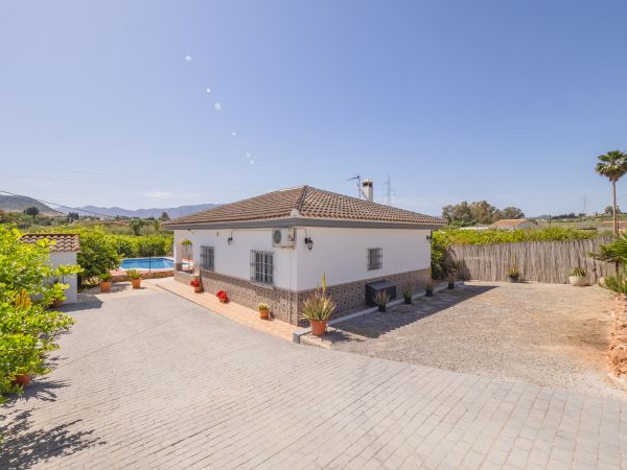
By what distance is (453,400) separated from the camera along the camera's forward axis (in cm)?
594

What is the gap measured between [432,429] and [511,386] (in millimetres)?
2543

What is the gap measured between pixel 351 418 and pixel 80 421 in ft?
15.9

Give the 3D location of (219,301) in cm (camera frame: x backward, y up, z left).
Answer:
(-1423, -319, 450)

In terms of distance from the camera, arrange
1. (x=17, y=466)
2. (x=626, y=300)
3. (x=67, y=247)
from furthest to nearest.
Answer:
(x=67, y=247) > (x=626, y=300) > (x=17, y=466)

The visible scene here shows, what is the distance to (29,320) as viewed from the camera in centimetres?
389

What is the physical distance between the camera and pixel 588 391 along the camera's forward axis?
616cm

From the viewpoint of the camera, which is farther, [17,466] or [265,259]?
[265,259]

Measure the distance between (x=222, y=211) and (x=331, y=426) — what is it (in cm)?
1388

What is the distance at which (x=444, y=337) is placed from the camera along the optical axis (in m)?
9.54

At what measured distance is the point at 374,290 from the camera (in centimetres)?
1301

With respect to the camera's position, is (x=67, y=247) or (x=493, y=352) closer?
(x=493, y=352)

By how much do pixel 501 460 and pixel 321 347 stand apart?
5.19 m

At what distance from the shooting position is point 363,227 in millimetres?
13063

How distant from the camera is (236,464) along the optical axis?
4.24 m

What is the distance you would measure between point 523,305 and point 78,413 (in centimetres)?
1555

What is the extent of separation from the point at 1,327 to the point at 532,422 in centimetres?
795

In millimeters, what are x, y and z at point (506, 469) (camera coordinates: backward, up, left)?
(-4190, -3198, -2618)

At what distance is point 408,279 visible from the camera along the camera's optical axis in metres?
16.1

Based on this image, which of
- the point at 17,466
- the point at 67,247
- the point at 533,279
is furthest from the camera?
the point at 533,279

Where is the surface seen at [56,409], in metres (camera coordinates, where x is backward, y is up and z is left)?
(-5.63, -3.39, 4.97)

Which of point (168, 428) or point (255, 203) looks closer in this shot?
point (168, 428)

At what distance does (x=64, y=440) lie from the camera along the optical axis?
4.72 metres
